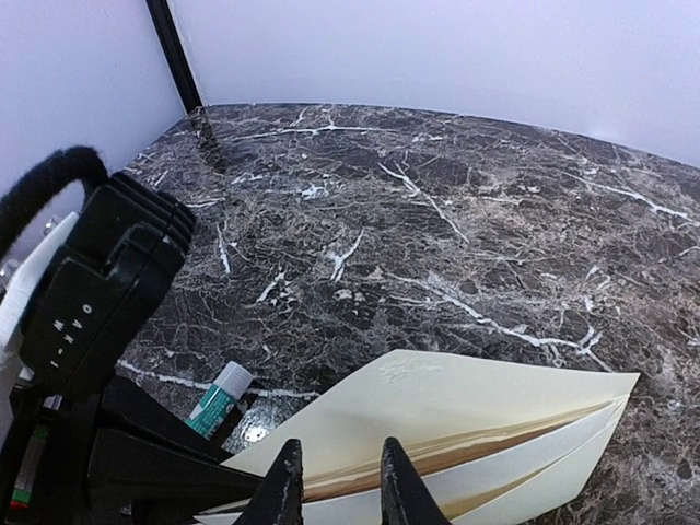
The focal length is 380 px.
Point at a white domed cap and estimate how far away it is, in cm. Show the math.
Location: (234, 380)
Edge pixels: (222, 371), (247, 388)
Apparent span = sqrt((247 - 222)**2 + (388 - 371)**2) = 30 px
Physical span ~ 2.2 cm
Distance = focal length * physical span / apparent span = 380 * 2.2 / 30 = 27.9 cm
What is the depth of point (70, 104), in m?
0.493
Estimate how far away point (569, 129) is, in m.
0.491
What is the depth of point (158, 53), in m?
0.640
